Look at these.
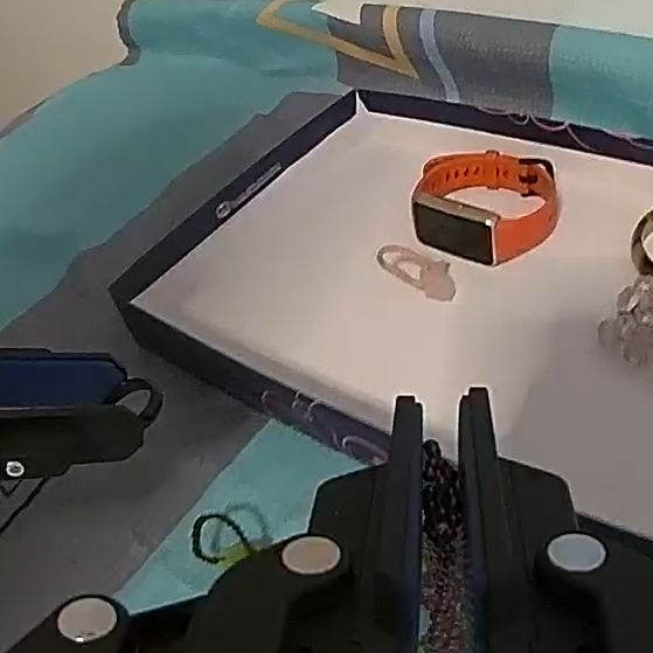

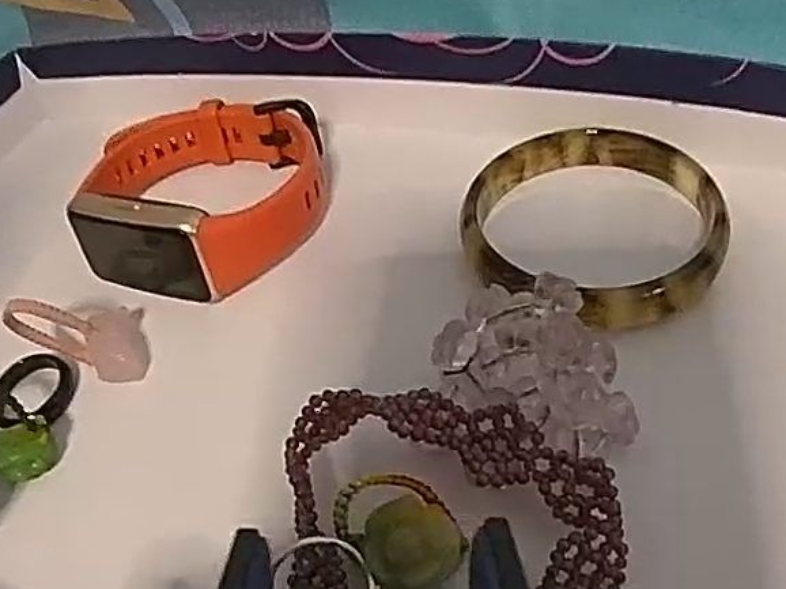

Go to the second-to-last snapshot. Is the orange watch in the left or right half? Right.
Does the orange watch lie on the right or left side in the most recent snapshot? Left.
